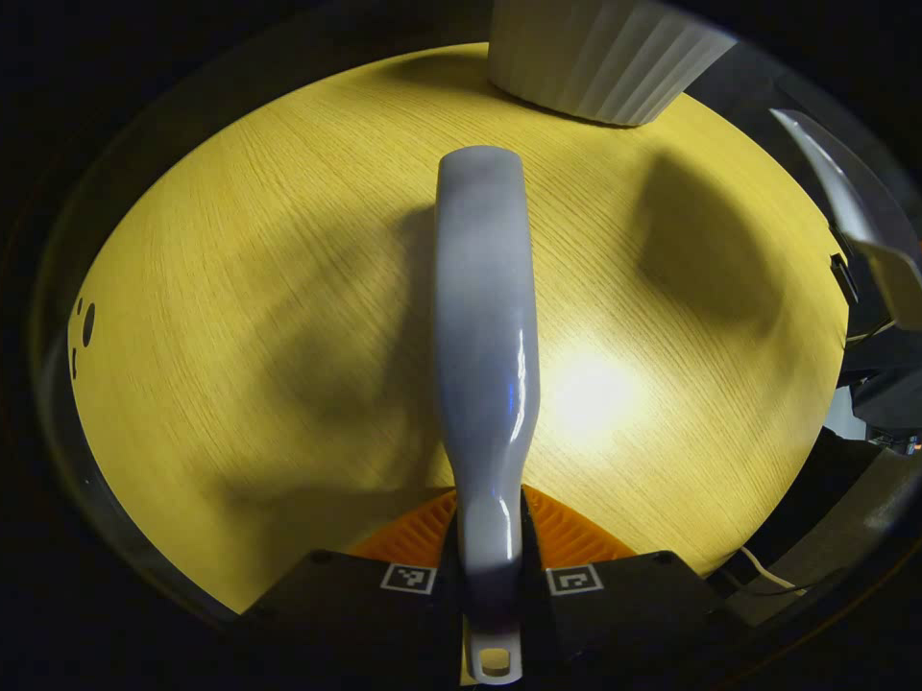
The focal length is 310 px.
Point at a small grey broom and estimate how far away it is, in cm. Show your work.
Position in the image: (485, 326)
Opposite edges: (440, 415), (538, 410)
Apparent size = sqrt((538 - 440)**2 + (415 - 410)**2) = 98 px
True size ~ 3.2 cm
Distance = focal length * true size / apparent size = 310 * 3.2 / 98 = 10.1 cm
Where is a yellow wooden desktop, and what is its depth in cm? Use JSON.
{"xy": [245, 318], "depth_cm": 12.4}
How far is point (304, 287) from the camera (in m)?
0.130
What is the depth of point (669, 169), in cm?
17.2
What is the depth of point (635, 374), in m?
0.148
